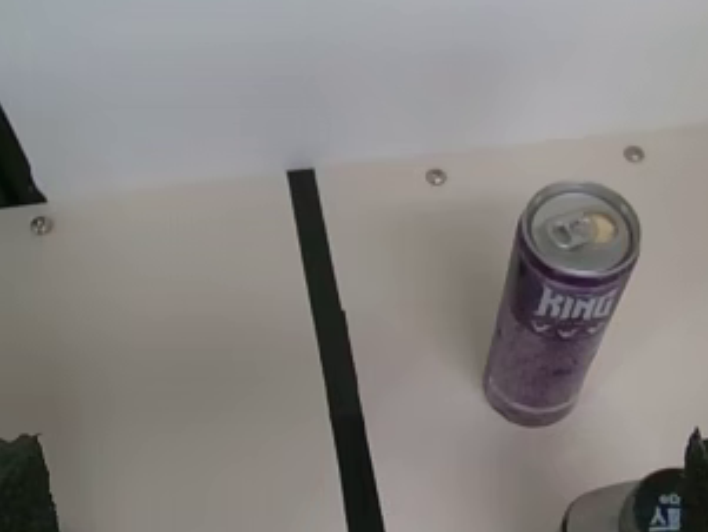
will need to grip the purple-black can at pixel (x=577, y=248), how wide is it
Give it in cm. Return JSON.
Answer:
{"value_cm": 5.0}
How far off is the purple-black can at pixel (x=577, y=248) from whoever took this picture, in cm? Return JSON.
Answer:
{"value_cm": 41.2}
